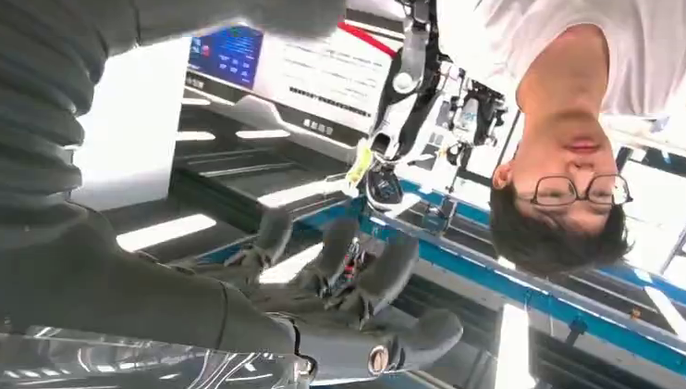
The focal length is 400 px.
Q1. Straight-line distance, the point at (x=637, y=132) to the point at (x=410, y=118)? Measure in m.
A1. 1.65m

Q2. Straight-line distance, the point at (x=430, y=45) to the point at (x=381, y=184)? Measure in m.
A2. 0.74m

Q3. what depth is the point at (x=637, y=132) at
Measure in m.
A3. 2.44m

